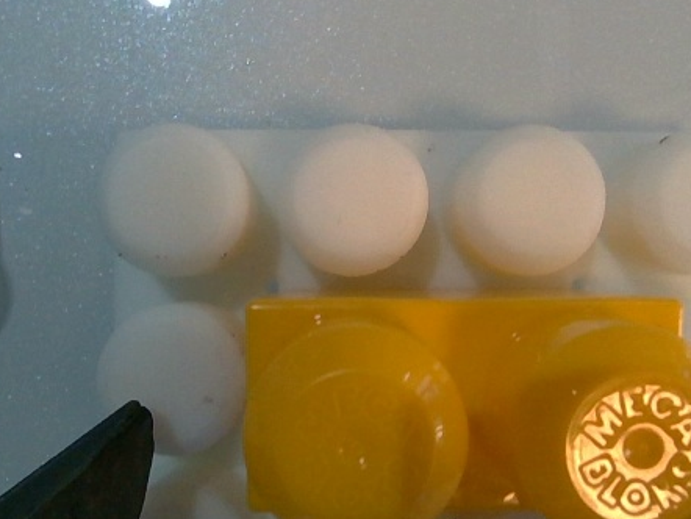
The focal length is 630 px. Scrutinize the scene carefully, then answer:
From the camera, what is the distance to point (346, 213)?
0.10 metres

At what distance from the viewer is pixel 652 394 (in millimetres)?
66

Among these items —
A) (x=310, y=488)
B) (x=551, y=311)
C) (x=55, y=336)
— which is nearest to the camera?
(x=310, y=488)

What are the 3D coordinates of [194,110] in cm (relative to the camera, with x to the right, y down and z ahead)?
(-3.2, -3.2, 13.5)

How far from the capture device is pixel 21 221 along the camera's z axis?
0.13 metres

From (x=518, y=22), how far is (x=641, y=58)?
0.03 m

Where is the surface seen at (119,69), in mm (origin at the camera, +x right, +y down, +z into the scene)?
(-48, -40, 135)

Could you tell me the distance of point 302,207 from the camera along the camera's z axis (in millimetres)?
101

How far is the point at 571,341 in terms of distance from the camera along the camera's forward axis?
73 millimetres

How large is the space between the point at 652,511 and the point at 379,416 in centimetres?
3.1

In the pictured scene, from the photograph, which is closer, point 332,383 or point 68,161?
point 332,383

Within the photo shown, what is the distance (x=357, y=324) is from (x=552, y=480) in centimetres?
2.8

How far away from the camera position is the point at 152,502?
0.341 feet

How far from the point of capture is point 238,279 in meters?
0.11

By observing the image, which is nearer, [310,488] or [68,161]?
[310,488]

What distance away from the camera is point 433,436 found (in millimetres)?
69

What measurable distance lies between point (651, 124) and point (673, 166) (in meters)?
0.03

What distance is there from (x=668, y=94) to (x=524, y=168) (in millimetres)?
56

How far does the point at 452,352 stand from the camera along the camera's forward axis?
9.0cm

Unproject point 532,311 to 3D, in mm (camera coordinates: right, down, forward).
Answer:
(27, 8, 91)

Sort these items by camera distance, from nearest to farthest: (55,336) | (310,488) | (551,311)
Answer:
(310,488) < (551,311) < (55,336)

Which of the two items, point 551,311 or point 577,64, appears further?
point 577,64
